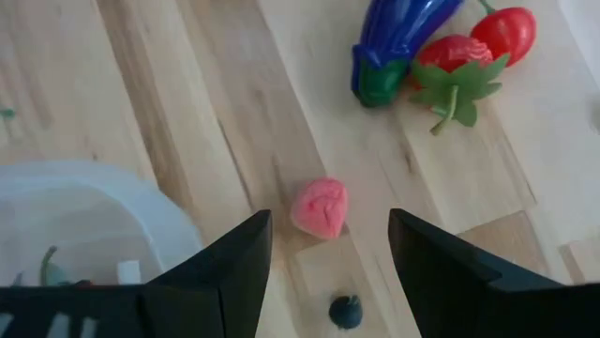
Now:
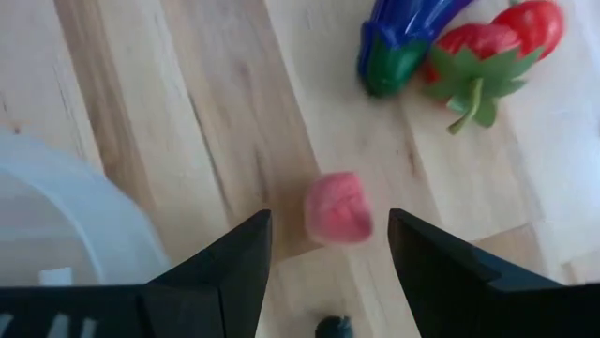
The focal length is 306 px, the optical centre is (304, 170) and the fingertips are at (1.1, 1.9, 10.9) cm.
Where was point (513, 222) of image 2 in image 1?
[507, 209]
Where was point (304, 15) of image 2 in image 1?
[306, 47]
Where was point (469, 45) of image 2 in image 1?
[441, 59]
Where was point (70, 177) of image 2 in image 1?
[134, 191]
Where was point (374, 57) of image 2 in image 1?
[363, 76]
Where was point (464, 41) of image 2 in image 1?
[437, 56]
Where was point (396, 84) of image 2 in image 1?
[387, 96]
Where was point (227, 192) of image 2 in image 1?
[251, 195]
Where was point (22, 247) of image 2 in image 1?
[104, 244]
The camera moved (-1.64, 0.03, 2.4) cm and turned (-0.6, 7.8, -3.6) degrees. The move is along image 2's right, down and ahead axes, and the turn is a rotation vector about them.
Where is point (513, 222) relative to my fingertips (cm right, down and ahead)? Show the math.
Same point in image 1: (507, 209)
Lens distortion: small
With the camera's turn undone = (507, 209) rotated by (0.6, -7.8, 3.6) degrees = (449, 213)
Disparity in x = 449 − 513 = -64 px
Pixels from centre = 449 − 304 = 145 px
Depth = (focal length × move right − pixels from centre × move ahead) ÷ disparity = (306 × (-1.64) − 145 × 2.4) ÷ (-64) = (-501.84 − 348) ÷ (-64) = -849.84 ÷ (-64) = 13.3 cm
Right of the camera = (x − centre x) × depth ÷ focal length = (513 − 304) × 13.3 ÷ 306 = 9.1 cm
Down from the camera = (y − centre y) × depth ÷ focal length = (222 − 170) × 13.3 ÷ 306 = 2.3 cm
From the fingertips = (right, down, depth) − fingertips = (9.1, 2.3, 13.3) − (1.1, 1.9, 10.9) = (8.0, 0.4, 2.4) cm
Between the fingers? no
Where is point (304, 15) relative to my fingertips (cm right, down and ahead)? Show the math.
Same point in image 1: (306, 47)
Lens distortion: small
With the camera's turn undone = (306, 47) rotated by (0.6, -7.8, 3.6) degrees = (272, 41)
Disparity in x = 272 − 304 = -32 px
Pixels from centre = 272 − 304 = -32 px
Depth = (focal length × move right − pixels from centre × move ahead) ÷ disparity = (306 × (-1.64) − (-32) × 2.4) ÷ (-32) = (-501.84 − (-76.8)) ÷ (-32) = -425.04 ÷ (-32) = 13.3 cm
Right of the camera = (x − centre x) × depth ÷ focal length = (304 − 304) × 13.3 ÷ 306 = 0.0 cm
Down from the camera = (y − centre y) × depth ÷ focal length = (15 − 170) × 13.3 ÷ 306 = -6.7 cm
From the fingertips = (right, down, depth) − fingertips = (0.0, -6.7, 13.3) − (1.1, 1.9, 10.9) = (-1.1, -8.6, 2.4) cm
Between the fingers? no
